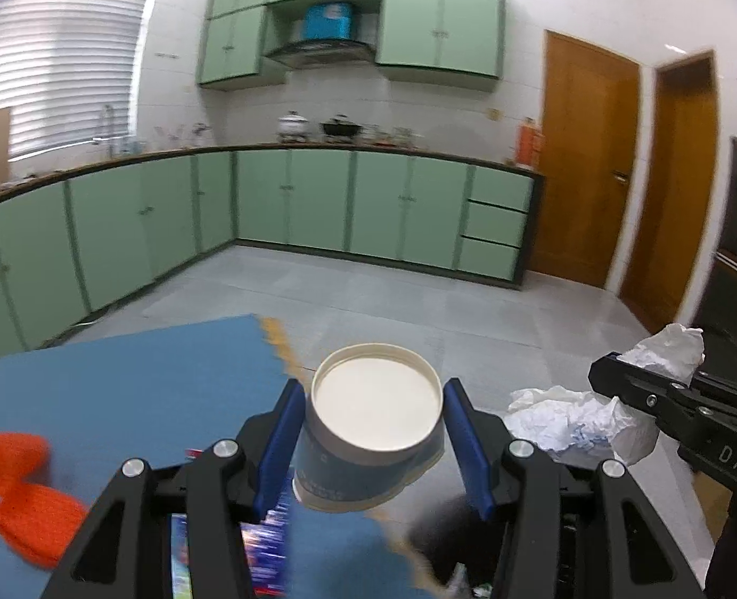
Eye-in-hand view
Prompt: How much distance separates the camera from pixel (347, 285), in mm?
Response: 1829 mm

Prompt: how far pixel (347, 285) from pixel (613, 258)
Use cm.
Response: 217.9 cm

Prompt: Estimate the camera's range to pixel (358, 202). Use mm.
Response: 2013 mm

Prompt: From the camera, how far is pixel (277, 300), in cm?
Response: 160.1 cm

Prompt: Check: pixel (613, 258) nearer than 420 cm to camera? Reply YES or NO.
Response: YES

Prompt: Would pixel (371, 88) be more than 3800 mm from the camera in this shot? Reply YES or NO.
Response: NO

